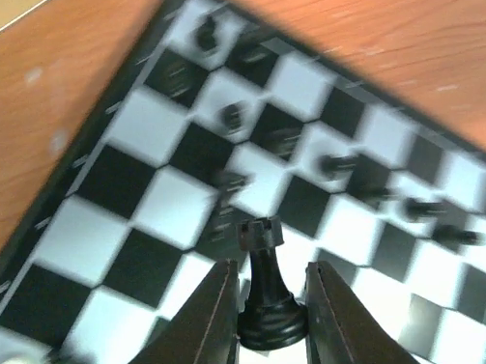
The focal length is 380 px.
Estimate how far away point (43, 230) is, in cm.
17.8
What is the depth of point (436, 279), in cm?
23.3
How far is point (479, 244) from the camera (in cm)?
24.8
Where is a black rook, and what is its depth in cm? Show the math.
Position in the image: (270, 296)
Opposite edges: (272, 217), (272, 349)
Apparent size = 349 - 217 = 132 px
True size ≈ 3.0 cm
Depth = focal length × true size / apparent size = 380 × 3.0 / 132 = 8.6 cm
